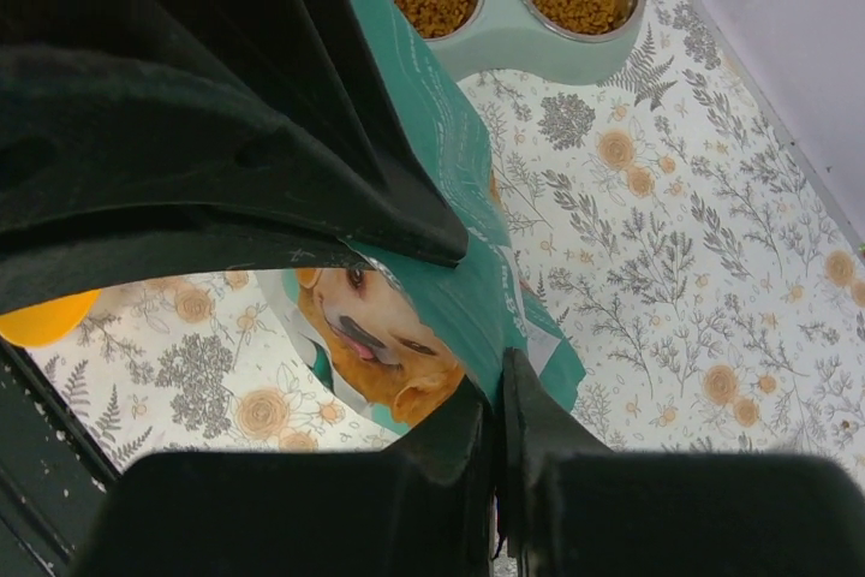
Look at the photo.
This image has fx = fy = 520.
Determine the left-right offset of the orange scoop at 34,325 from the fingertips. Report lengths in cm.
Should be 32.9 centimeters to the left.
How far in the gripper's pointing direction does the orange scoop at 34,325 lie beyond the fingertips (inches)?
That'd be 5.2 inches.
